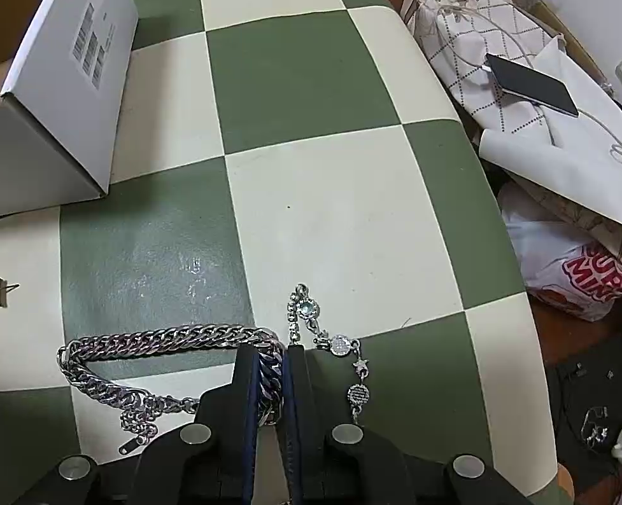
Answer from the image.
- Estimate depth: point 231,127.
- approximately 0.15 m
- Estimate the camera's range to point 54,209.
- approximately 0.14 m
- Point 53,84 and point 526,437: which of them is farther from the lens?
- point 526,437
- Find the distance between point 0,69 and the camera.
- approximately 0.17 m
